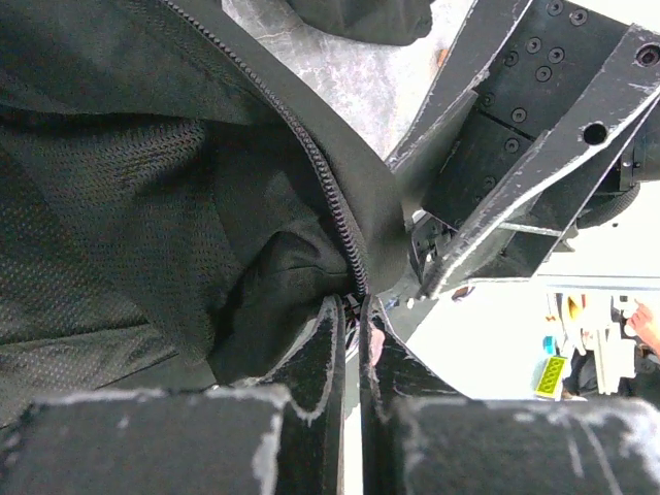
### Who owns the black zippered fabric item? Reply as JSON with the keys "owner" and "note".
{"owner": null, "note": "The photo does not show who owns it, so I can't tell."}

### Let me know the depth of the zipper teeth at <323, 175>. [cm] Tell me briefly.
The zipper teeth at <323, 175> appears at a camera distance of 13.2 cm.

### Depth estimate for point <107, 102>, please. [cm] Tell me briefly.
Measured from the camera, point <107, 102> is 18.3 cm away.

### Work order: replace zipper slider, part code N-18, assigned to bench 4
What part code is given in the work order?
Part code N-18

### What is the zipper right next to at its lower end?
The lower end of the zipper is at the tips of the gripper's dark jaws.

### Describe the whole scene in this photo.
A close-up view shows black fabric with a mesh lining and a long zipper, with a gripper's dark jaws at the bottom. A scuffed black mechanical arm with screws and holes comes in from the upper right. Behind it are pale surfaces, and at the far right there is a cluttered area with small colourful items and part of a person's hand.

